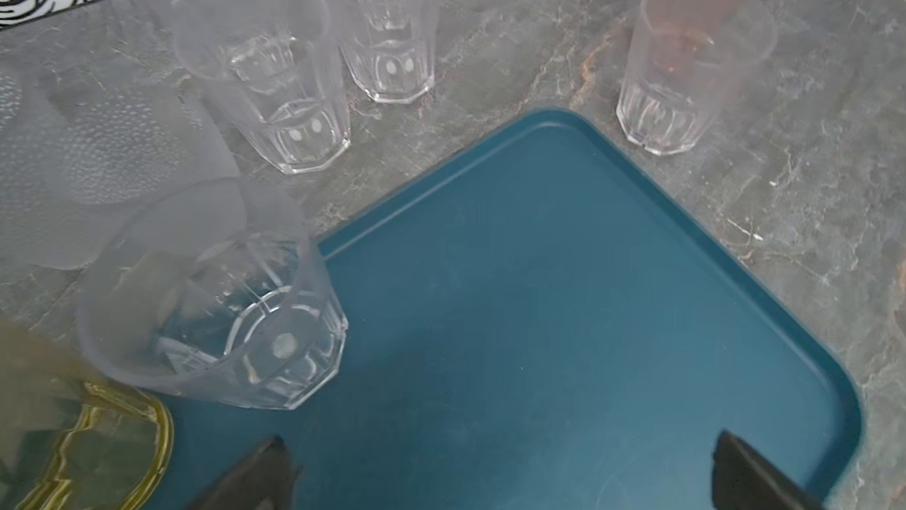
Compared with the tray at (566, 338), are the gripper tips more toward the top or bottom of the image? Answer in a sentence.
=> The gripper tips are nearer the bottom of the image than the tray at (566, 338).
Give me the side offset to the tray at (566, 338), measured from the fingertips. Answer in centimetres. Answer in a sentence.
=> The lateral move that lines the hand up with the tray at (566, 338) is 3.9 cm right.
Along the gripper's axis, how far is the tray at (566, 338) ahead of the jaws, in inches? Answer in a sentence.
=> The remaining forward travel before the fingers are even with the tray at (566, 338) is 5.3 in.
